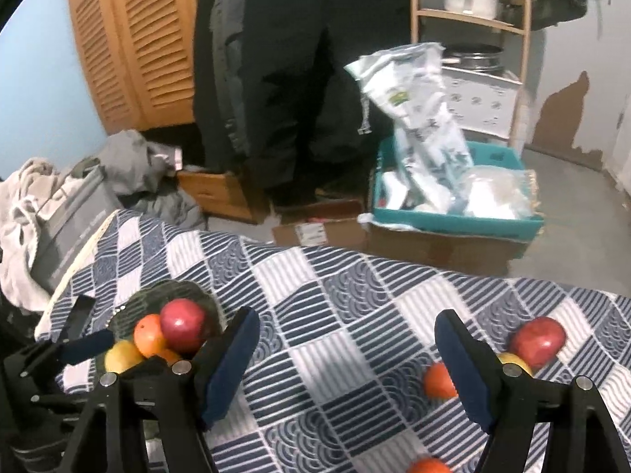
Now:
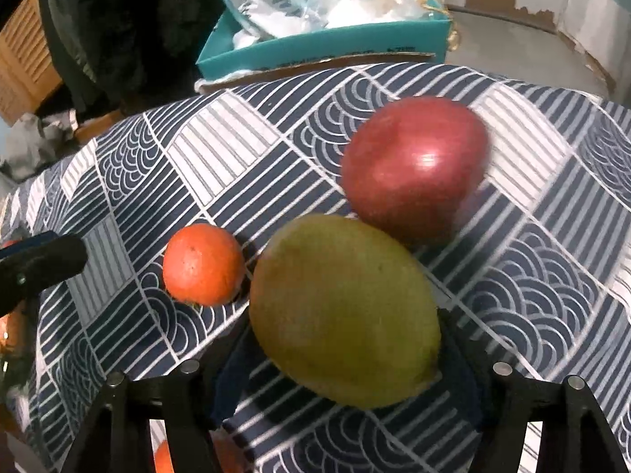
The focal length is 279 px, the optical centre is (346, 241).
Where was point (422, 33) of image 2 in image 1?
[525, 228]
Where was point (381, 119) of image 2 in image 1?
[532, 335]
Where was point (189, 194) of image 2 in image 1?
[415, 335]
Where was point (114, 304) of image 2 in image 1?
[354, 392]
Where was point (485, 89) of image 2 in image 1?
[561, 301]
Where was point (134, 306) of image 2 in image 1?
[374, 396]
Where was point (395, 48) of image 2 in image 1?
[507, 235]
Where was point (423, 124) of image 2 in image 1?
[546, 340]
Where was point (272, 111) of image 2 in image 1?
[468, 299]
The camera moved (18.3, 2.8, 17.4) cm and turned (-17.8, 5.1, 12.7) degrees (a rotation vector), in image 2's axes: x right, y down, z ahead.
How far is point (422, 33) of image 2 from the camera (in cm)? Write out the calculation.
Match in image 1: (525, 228)
Lens distortion: too large to triangulate
Estimated depth ≈ 27.7 cm
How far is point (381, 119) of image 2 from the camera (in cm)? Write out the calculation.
Match in image 1: (532, 335)
Lens distortion: too large to triangulate
Estimated depth ≈ 10.9 cm
